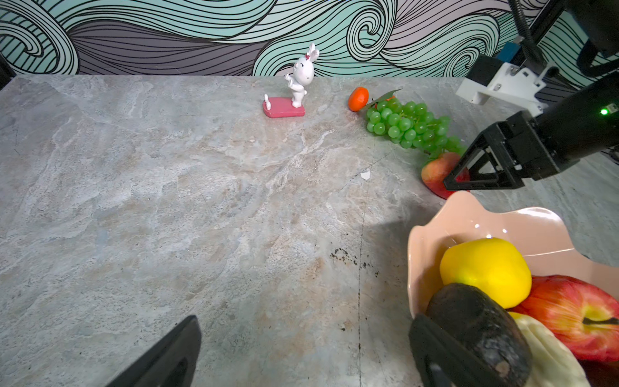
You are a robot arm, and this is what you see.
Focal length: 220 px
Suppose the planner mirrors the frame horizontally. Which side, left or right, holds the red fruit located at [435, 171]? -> Left.
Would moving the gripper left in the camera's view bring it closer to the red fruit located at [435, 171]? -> No.
